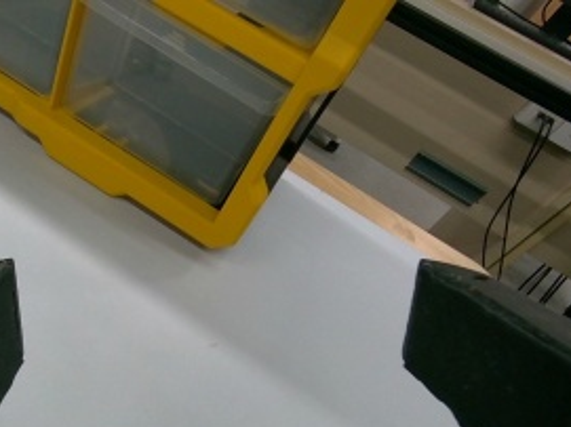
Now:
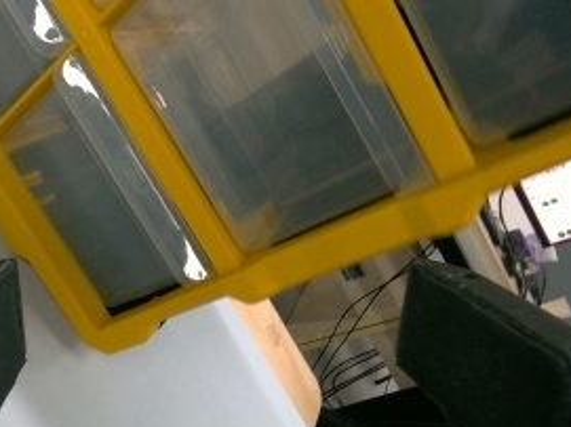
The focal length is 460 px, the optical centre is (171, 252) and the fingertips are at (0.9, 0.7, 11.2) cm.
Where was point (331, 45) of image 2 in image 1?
out of view
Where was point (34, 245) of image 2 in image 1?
[134, 178]
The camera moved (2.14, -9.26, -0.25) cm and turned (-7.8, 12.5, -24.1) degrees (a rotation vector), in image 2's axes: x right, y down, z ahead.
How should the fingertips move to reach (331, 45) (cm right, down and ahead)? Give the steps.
Same point in image 1: out of view, so can't triangulate
Depth ≈ 14.9 cm
Right of the camera = (x - centre x) · depth / focal length = (331 - 171) · 14.9 / 460 = 5.2 cm
Down from the camera = (y - centre y) · depth / focal length = (45 - 252) · 14.9 / 460 = -6.7 cm
From the fingertips = (right, down, depth) - fingertips = (5.2, -6.7, 14.9) - (0.9, 0.7, 11.2) = (4.3, -7.4, 3.7) cm
Between the fingers? no
